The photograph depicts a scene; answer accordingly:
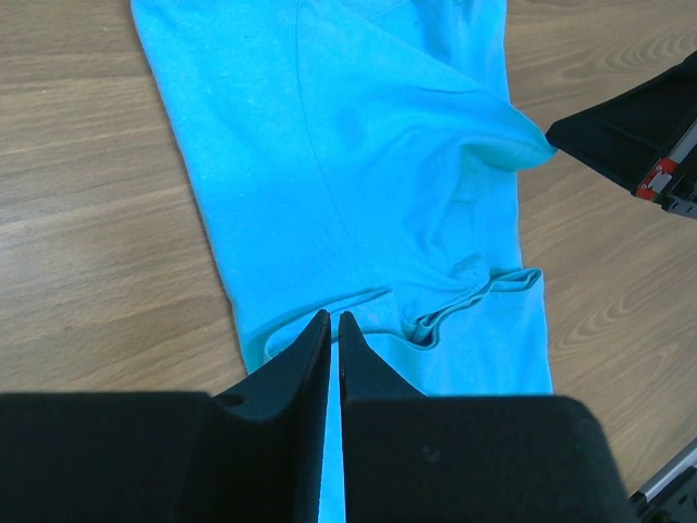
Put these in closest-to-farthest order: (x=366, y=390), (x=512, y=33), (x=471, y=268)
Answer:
(x=366, y=390) < (x=471, y=268) < (x=512, y=33)

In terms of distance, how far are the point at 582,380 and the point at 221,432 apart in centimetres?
40.4

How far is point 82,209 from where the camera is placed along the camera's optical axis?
197 millimetres

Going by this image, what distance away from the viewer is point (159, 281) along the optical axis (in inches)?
8.42

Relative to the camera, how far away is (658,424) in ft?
1.41

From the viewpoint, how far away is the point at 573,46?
340 millimetres

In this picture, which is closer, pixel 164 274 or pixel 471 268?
pixel 164 274

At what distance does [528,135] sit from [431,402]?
0.28 metres

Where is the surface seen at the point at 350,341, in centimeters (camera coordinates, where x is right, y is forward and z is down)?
(0.0, 11.1, 2.0)

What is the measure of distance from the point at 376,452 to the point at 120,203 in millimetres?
212

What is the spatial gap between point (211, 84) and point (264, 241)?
8.4 cm

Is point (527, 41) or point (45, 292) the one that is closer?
point (45, 292)

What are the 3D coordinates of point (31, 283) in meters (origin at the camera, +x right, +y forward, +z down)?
(-0.144, 0.190, 0.008)

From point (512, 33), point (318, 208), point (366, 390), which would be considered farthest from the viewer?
point (512, 33)

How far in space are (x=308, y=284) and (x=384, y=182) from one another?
0.259 ft

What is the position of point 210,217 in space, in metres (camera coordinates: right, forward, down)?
(-0.072, 0.219, -0.025)

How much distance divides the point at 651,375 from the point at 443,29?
38.2 cm

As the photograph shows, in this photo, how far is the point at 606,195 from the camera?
36.9cm

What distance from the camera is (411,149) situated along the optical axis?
10.56 inches

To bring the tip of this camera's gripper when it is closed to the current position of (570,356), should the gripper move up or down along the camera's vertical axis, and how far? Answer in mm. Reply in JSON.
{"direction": "down", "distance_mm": 58}

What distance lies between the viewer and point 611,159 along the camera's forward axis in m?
0.24

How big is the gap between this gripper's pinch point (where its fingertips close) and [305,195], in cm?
11.0

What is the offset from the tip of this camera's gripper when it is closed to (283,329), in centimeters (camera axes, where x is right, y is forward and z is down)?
(-3.0, 8.3, 1.5)

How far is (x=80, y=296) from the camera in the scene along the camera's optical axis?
19.9cm

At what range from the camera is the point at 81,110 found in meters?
0.20

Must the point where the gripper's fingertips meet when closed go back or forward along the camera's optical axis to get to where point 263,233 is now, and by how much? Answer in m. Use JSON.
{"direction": "forward", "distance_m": 0.082}

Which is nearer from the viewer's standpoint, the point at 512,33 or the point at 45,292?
the point at 45,292
